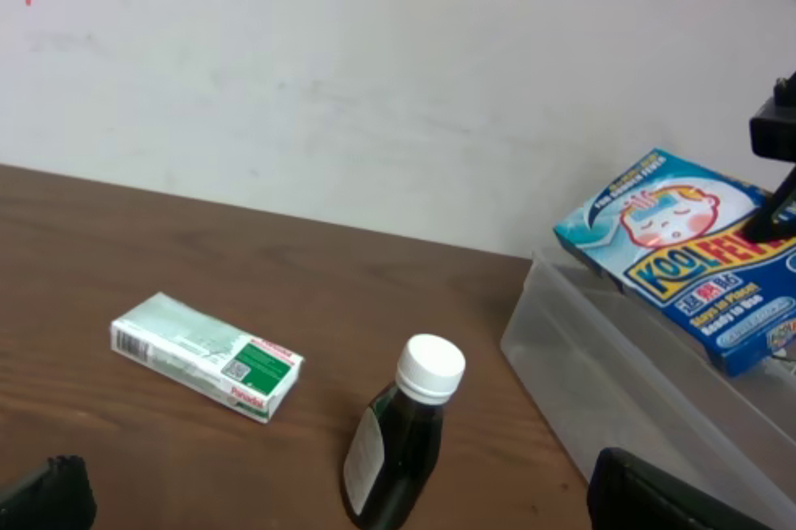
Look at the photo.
### A vertical line starts at the photo's centre and slides sideways. To reach a side edge without ever crossing the white-and-green box seen at (235, 367), which way should it slide, right or left?
right

### Suppose a hand presses on the camera-view right side of the white cap seen at (430, 367) and shoves it sideways; will the white cap seen at (430, 367) go toward the gripper or away from the gripper?
toward the gripper

### When the gripper slides sideways to push the white cap seen at (430, 367), which side of the gripper trails, right or left, from the camera's view?
left

